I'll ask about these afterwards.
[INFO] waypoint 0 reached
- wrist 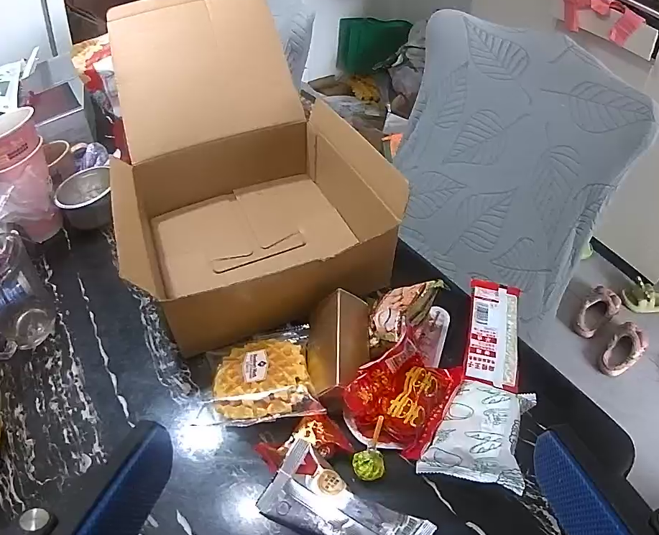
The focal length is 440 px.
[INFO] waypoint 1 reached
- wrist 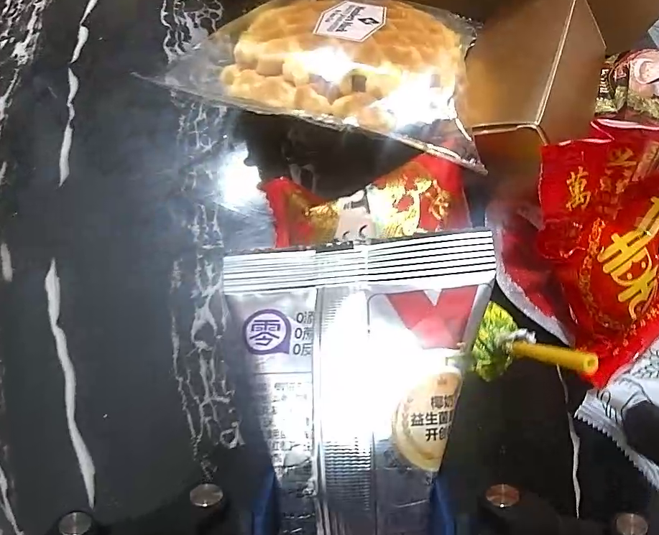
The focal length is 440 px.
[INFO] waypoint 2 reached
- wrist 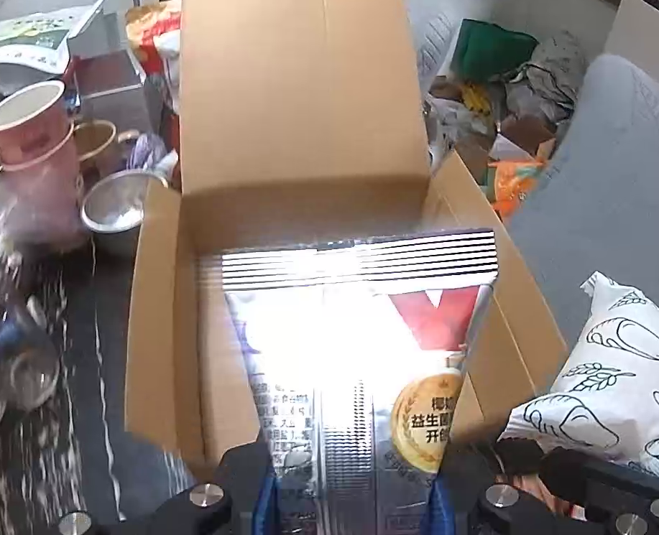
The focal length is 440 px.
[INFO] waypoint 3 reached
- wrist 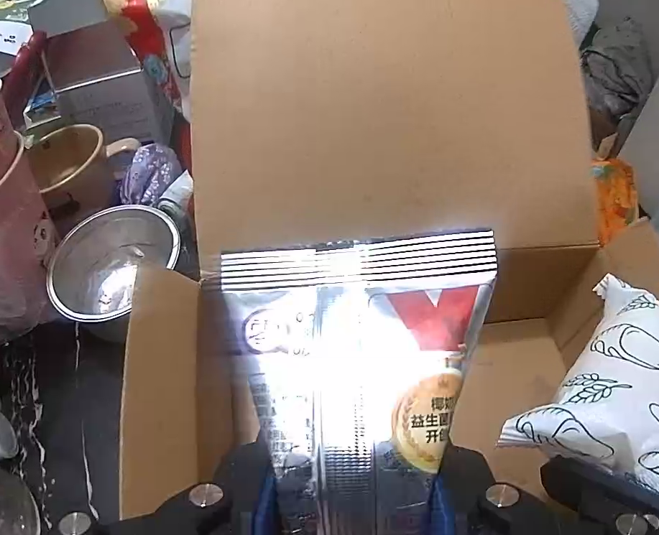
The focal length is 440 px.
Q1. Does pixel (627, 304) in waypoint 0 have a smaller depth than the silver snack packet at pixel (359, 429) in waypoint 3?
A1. No.

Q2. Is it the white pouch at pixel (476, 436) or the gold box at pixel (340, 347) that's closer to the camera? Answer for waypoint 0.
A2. The white pouch.

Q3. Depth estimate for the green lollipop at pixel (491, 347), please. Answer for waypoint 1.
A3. Approximately 12.7 centimetres.

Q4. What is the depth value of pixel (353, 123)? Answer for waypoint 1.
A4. Approximately 12.8 centimetres.

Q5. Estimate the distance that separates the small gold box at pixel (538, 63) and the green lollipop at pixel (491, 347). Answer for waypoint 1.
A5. Approximately 9.8 centimetres.

